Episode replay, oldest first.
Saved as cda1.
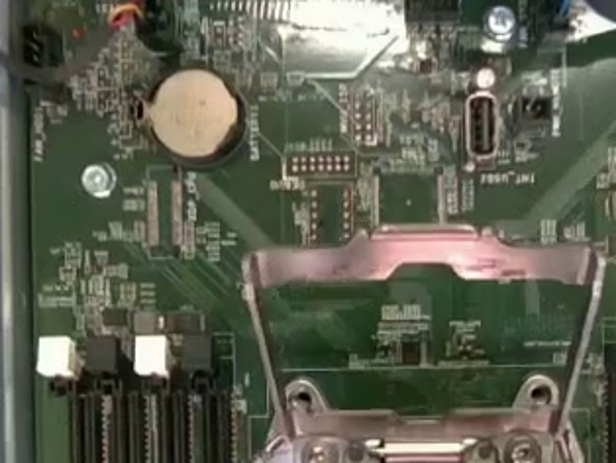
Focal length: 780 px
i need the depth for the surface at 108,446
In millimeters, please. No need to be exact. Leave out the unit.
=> 187
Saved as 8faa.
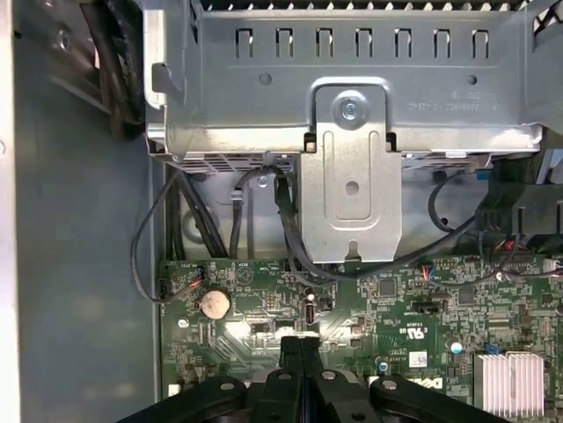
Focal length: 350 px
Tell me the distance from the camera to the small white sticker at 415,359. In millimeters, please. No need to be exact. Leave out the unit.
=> 254
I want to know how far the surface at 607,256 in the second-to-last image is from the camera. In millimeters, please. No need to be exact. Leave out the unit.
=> 177
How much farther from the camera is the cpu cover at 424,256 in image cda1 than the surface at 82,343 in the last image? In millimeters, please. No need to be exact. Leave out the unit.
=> 34
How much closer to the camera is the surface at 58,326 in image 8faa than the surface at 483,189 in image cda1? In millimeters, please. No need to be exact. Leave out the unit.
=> 51
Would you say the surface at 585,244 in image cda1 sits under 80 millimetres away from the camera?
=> no
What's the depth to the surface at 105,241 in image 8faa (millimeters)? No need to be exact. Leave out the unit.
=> 173
